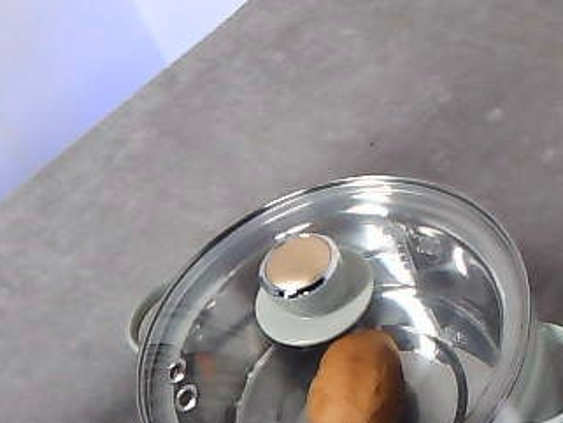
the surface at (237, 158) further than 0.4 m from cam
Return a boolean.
true
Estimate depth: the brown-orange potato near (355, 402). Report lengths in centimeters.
around 45.4 cm
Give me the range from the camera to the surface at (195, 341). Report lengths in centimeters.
around 52.0 cm
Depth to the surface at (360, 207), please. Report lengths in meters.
around 0.529 m
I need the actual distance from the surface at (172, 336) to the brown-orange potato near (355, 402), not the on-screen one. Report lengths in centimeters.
around 12.9 cm
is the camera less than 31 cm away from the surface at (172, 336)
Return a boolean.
false
